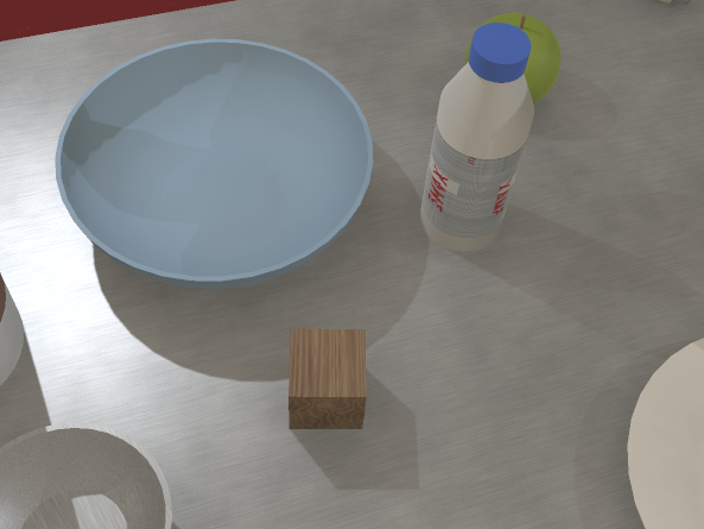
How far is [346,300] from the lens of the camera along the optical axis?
566 millimetres

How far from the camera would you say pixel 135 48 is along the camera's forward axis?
67.3 centimetres

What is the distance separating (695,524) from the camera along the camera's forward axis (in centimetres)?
48.9

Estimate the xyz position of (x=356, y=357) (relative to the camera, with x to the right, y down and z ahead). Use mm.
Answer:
(3, 49, 500)

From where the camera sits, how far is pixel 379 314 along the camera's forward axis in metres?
0.562

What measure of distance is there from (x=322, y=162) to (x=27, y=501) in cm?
26.4

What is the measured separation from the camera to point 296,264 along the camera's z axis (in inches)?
20.75

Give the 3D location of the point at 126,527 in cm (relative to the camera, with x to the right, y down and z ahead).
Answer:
(-11.3, 13.2, 48.1)

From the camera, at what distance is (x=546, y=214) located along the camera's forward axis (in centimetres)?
60.8

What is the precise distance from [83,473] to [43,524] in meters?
0.031

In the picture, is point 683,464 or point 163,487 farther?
point 683,464

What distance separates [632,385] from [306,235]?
8.22 inches

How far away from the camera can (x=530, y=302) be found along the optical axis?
571 millimetres

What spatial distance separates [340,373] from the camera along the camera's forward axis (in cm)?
49.4

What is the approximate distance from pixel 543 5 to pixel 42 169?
1.255 feet
